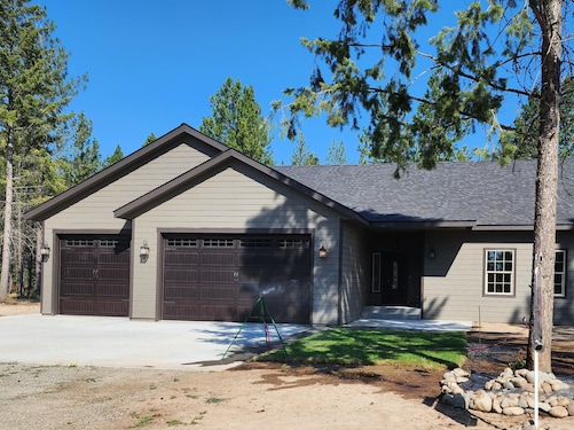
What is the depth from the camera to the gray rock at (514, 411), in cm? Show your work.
Edges: (501, 411), (524, 411)
Real span across the view ≈ 23.1 cm
Span in the image = 524 - 501 = 23 px
Focal length ≈ 520 px
Depth = focal length · real span / span in the image = 520 · 23.1 / 23 = 522.3 cm
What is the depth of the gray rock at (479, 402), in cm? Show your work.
Edges: (468, 402), (492, 402)
Real span across the view ≈ 25.1 cm
Span in the image = 492 - 468 = 24 px
Depth = focal length · real span / span in the image = 520 · 25.1 / 24 = 543.8 cm
